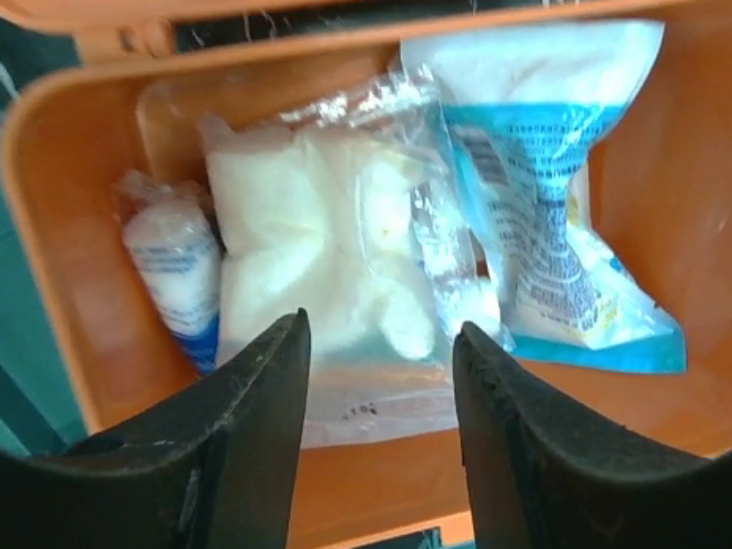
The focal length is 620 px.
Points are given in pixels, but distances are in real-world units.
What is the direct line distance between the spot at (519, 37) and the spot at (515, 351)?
around 14 cm

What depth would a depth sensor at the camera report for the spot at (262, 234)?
around 20 cm

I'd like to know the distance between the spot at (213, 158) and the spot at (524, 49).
around 11 cm

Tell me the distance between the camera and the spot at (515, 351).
around 29 cm

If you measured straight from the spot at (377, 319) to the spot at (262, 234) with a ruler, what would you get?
around 5 cm

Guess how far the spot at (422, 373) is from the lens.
around 21 cm

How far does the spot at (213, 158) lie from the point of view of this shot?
around 21 cm

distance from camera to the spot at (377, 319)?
around 21 cm

